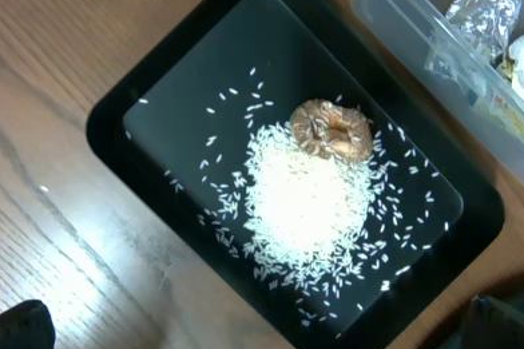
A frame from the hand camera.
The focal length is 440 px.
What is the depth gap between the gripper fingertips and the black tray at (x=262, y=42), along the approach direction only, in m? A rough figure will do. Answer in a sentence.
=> The fingertips would come level with the black tray at (x=262, y=42) after a forward move of 0.27 m.
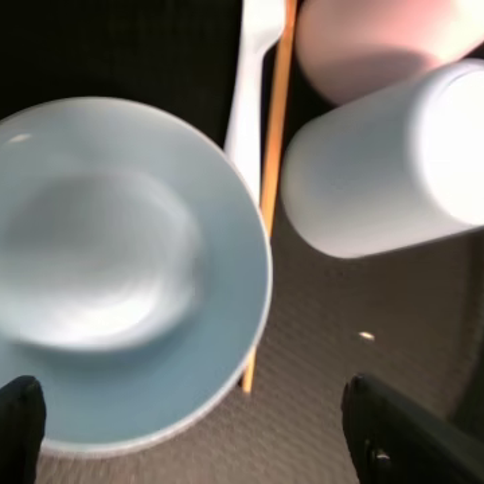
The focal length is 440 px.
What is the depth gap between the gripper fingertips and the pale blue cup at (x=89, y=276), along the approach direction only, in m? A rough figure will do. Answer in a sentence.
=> The fingertips would come level with the pale blue cup at (x=89, y=276) after a forward move of 0.09 m.
